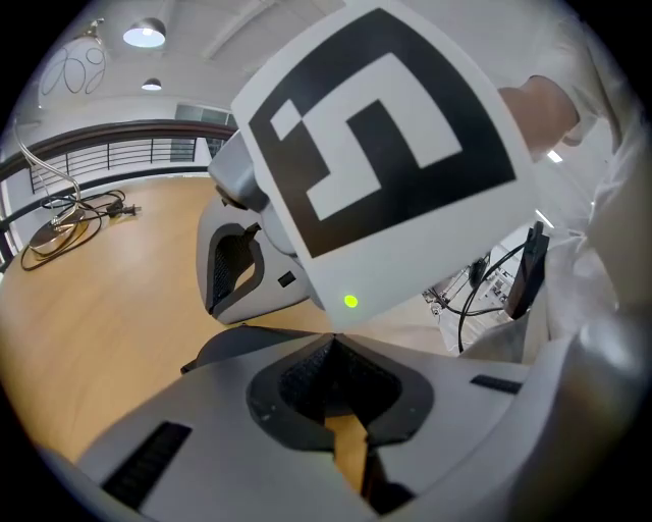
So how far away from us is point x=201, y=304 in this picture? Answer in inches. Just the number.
5.5
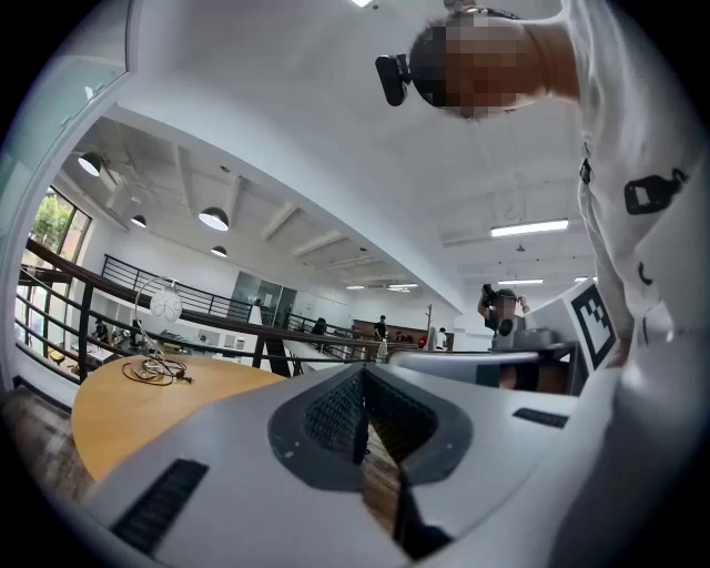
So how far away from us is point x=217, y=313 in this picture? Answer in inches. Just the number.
174.0
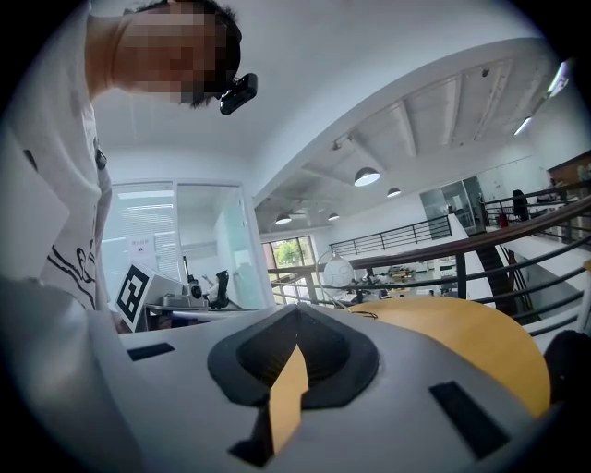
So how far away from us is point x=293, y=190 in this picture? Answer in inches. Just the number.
173.1
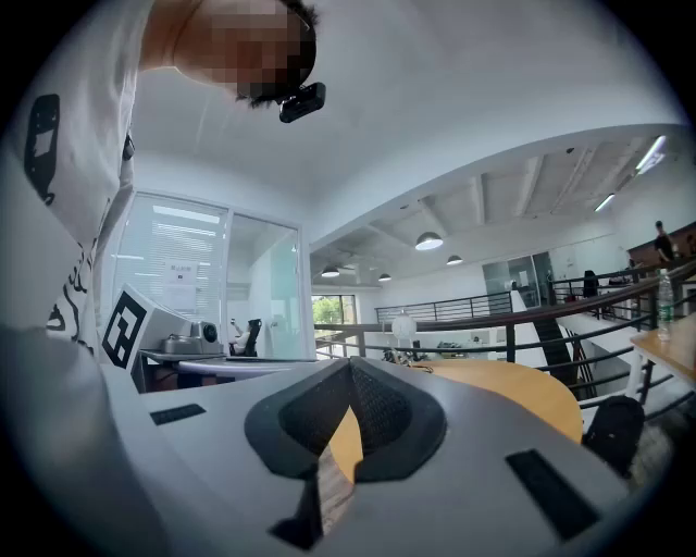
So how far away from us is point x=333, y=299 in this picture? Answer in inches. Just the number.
222.5
